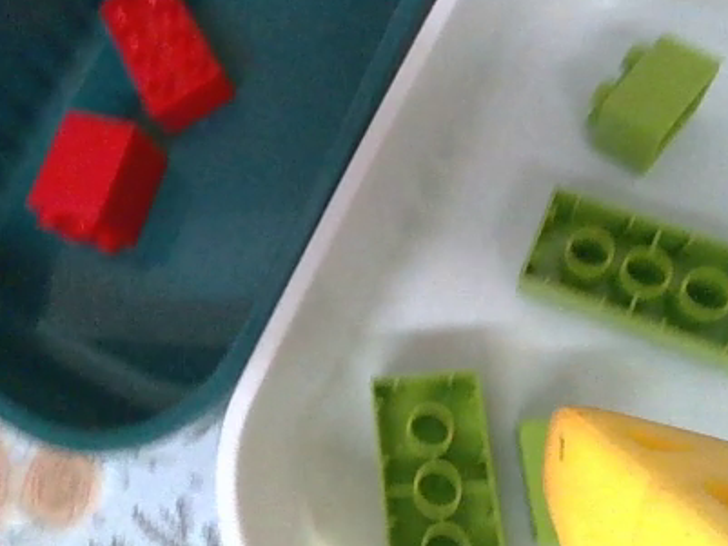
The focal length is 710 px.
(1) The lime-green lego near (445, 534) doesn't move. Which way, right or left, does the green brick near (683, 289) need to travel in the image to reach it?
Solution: Left.
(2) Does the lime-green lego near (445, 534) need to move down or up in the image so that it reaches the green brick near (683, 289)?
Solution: Up.
